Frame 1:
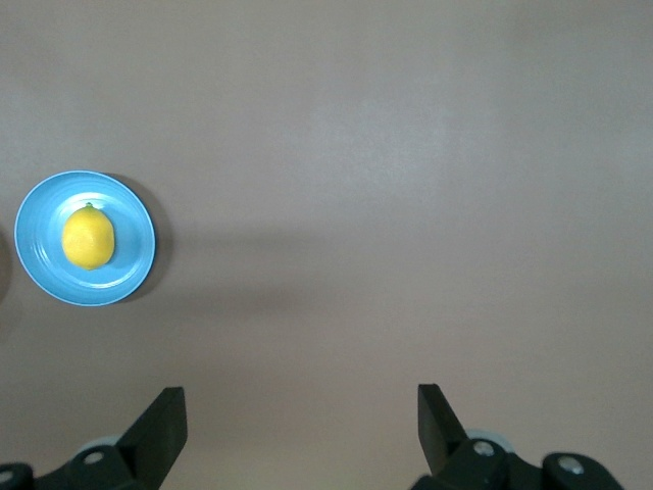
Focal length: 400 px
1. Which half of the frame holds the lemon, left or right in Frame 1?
left
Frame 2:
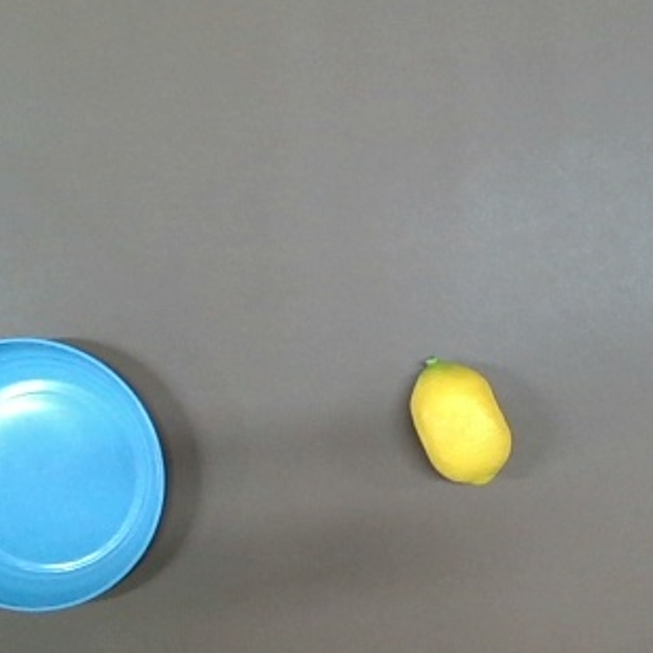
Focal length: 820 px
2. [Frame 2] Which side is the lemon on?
right
